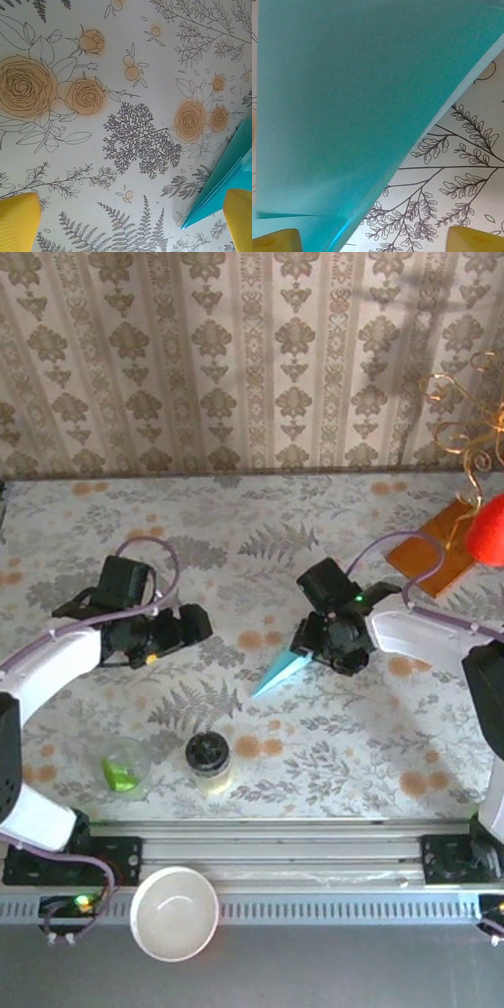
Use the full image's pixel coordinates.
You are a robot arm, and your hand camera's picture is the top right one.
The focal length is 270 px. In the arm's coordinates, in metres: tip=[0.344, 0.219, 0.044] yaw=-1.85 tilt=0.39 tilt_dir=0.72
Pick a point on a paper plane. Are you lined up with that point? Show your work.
Paper plane: at (348, 104)
Going straight down, the gripper lands at: (395, 203)
Gap right in the image ≈ -0.020 m
Gap up in the image ≈ 0.044 m
Image right, in the arm's axes = (cos(yaw), sin(yaw)) = (cos(-1.85), sin(-1.85)) = (-0.276, -0.961)
Image up, in the arm's axes = (-sin(yaw), cos(yaw)) = (0.961, -0.276)
Move = gap right × image right + gap up × image up = -0.020 × (-0.276, -0.961) + 0.044 × (0.961, -0.276) = (0.048, 0.007) m
New position = tip + move = (0.344, 0.219) + (0.048, 0.007) = (0.392, 0.226) m
Distance to move = √(0.048² + 0.007²) = 0.049 m
Lined up (within 0.02 m)? 0.049 ≥ 0.02, so no
